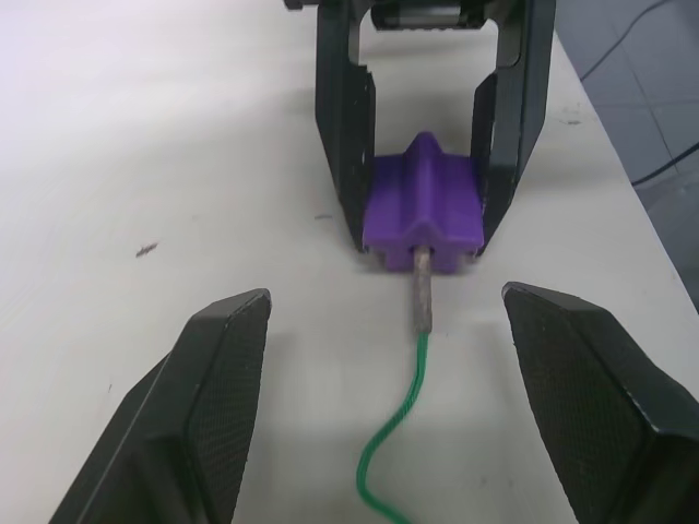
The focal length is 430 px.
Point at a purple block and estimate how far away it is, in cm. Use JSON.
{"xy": [423, 201], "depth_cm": 10.9}
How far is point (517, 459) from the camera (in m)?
0.098
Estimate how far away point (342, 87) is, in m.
0.113
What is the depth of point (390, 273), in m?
0.128
